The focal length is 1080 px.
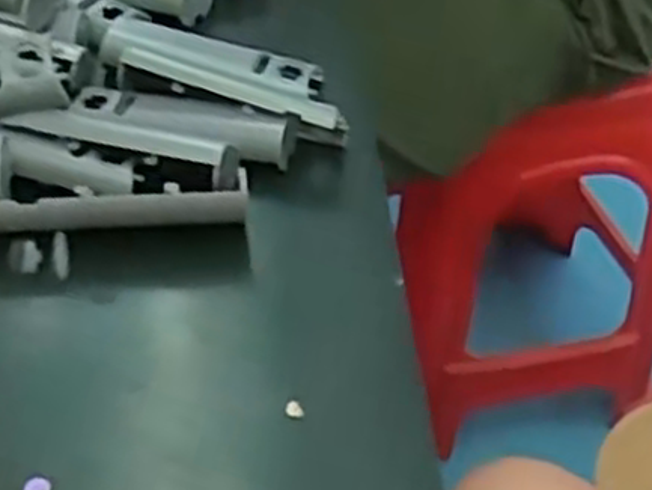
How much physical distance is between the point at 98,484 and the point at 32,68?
0.197 metres

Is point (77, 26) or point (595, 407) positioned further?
point (595, 407)

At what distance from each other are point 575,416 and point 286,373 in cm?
108.6

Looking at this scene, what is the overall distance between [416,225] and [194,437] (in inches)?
34.63

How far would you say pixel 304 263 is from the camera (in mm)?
434

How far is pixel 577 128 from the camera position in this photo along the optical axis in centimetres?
116.1

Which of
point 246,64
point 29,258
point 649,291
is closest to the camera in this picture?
point 29,258

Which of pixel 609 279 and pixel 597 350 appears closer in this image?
pixel 597 350

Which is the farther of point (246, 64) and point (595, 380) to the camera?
point (595, 380)

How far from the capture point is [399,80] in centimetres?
104.7

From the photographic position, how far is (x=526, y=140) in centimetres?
114.8

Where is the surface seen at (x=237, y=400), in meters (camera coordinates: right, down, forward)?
(-0.032, 0.055, 0.383)

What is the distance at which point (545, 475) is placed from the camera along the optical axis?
2.304 feet

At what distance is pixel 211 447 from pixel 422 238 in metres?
0.888

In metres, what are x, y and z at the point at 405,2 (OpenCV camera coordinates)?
(0.072, -0.217, 0.978)

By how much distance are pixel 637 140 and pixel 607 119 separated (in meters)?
0.054

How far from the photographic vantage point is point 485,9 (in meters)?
0.974

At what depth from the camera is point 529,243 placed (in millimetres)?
1702

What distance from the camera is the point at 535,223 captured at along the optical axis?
166.5cm

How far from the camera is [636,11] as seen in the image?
1013 mm

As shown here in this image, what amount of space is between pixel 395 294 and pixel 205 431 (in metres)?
0.097

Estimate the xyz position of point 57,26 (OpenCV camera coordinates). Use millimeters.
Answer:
(-135, -110, 546)

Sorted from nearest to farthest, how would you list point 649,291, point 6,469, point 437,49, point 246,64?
point 6,469 → point 246,64 → point 437,49 → point 649,291
